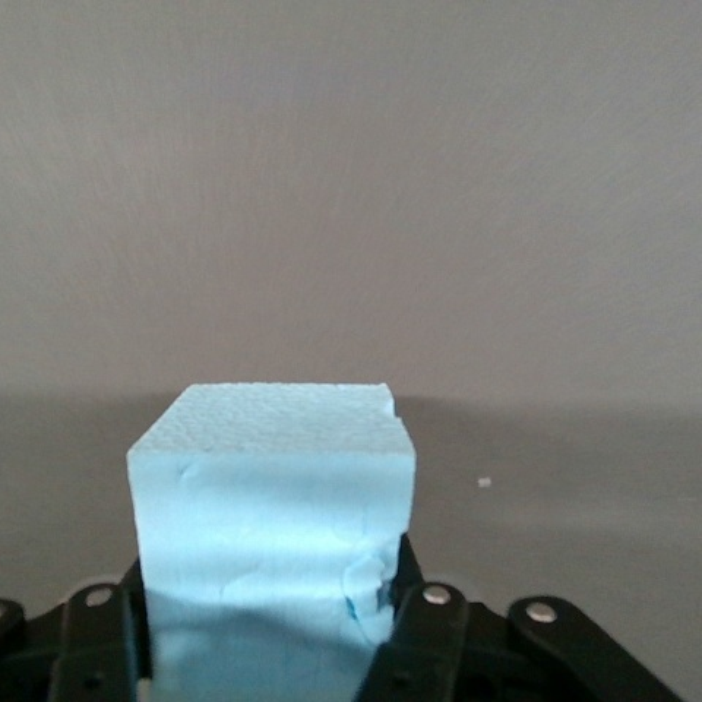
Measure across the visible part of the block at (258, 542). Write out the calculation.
Physical size ≈ 5.4 cm
Opposite edges: (139, 542), (398, 542)
Apparent size = 398 - 139 = 259 px
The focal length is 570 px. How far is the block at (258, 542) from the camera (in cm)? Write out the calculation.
Distance from the camera = focal length * physical size / apparent size = 570 * 5.4 / 259 = 11.9 cm
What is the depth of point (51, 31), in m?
0.199
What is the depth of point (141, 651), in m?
0.122
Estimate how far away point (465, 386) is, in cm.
20.9
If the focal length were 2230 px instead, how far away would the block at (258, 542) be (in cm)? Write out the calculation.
Distance from the camera = focal length * physical size / apparent size = 2230 * 5.4 / 259 = 46.5 cm
